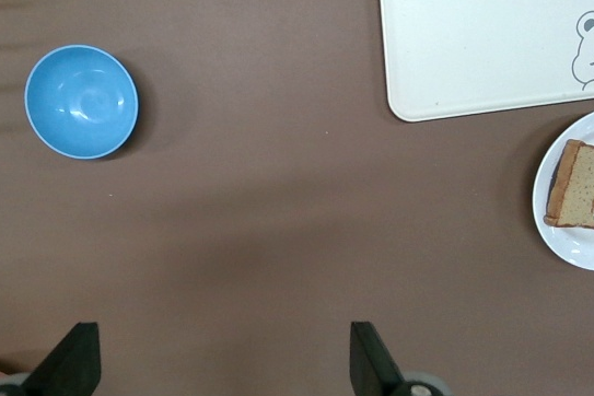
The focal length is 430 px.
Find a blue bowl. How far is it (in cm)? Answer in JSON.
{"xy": [80, 97], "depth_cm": 53.7}
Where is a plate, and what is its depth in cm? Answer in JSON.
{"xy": [575, 245], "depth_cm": 57.1}
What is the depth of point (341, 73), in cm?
54.8
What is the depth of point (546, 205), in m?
0.555
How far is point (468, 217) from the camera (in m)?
0.580
